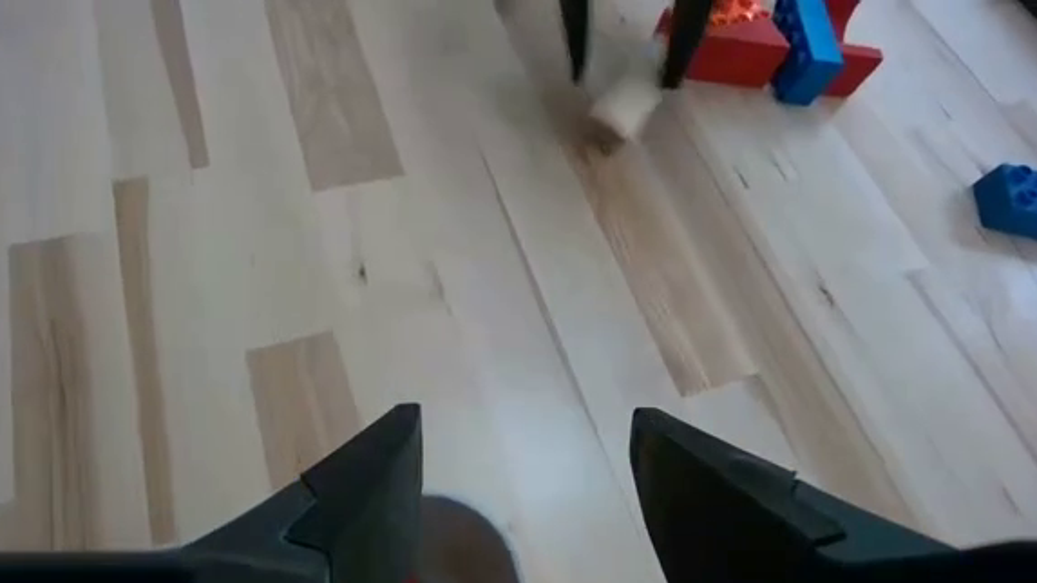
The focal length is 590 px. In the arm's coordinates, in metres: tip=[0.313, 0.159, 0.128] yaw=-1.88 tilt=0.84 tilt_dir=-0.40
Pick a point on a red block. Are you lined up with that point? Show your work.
Red block: pixel (742, 51)
Where the gripper would land, going straight down: (471, 529)
Offset right in the image ≈ 0.153 m
Offset up in the image ≈ 0.262 m
Image right, in the arm's axes = (cos(yaw), sin(yaw)) = (cos(-1.88), sin(-1.88)) = (-0.304, -0.953)
Image up, in the arm's axes = (-sin(yaw), cos(yaw)) = (0.953, -0.304)
Move = offset right * image right + offset up * image up = 0.153 * (-0.304, -0.953) + 0.262 * (0.953, -0.304) = (0.203, -0.225) m
New position = tip + move = (0.313, 0.159) + (0.203, -0.225) = (0.516, -0.066) m
Distance to move = sqrt(0.203^2 + (-0.225)^2) = 0.303 m
Lined up (within 0.02 m)? 0.303 >= 0.02, so no
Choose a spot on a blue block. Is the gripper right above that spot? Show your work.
Blue block: pixel (1012, 189)
Where the gripper would land, going straight down: (471, 529)
Offset right in the image ≈ 0.298 m
Offset up in the image ≈ 0.182 m
Image right, in the arm's axes = (cos(yaw), sin(yaw)) = (cos(-1.88), sin(-1.88)) = (-0.304, -0.953)
Image up, in the arm's axes = (-sin(yaw), cos(yaw)) = (0.953, -0.304)
Move = offset right * image right + offset up * image up = 0.298 * (-0.304, -0.953) + 0.182 * (0.953, -0.304) = (0.083, -0.339) m
New position = tip + move = (0.313, 0.159) + (0.083, -0.339) = (0.396, -0.180) m
Distance to move = sqrt(0.083^2 + (-0.339)^2) = 0.349 m
Lined up (within 0.02 m)? 0.349 >= 0.02, so no
